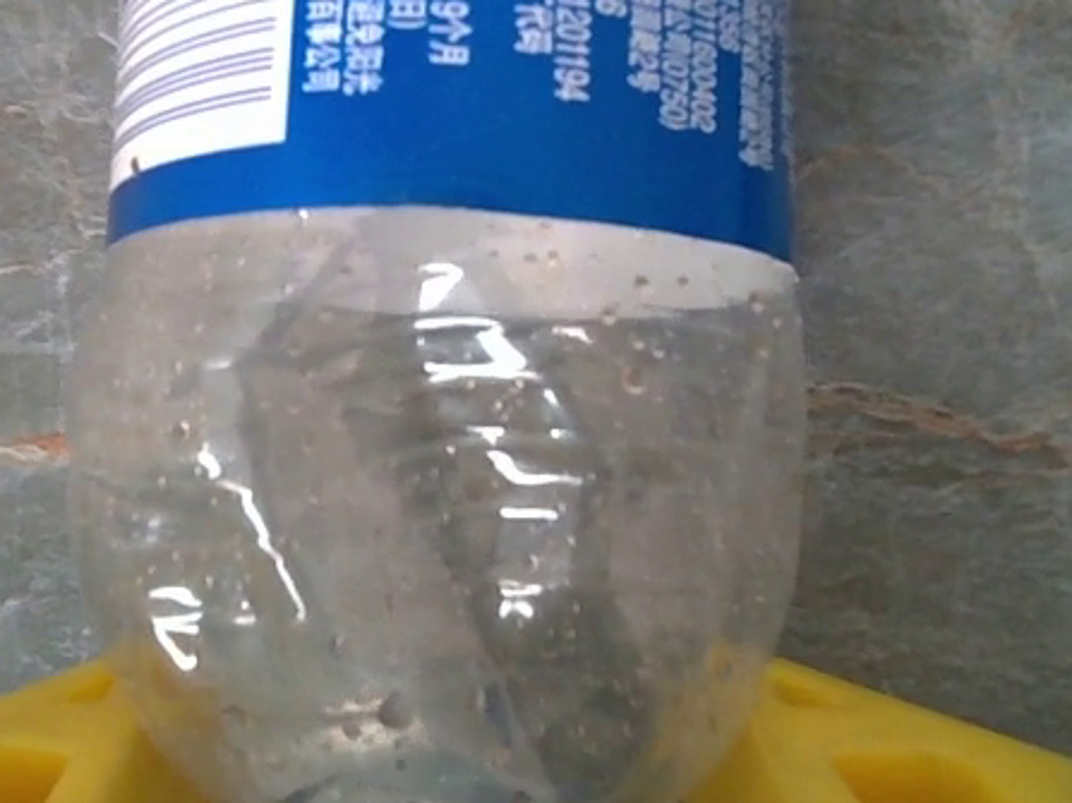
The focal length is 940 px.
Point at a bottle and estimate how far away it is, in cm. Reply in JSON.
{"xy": [440, 396], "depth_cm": 6.3}
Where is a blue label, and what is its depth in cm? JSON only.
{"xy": [531, 1], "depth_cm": 6.5}
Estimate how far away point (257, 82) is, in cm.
6.7
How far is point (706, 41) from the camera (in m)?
0.069
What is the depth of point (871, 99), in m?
0.100
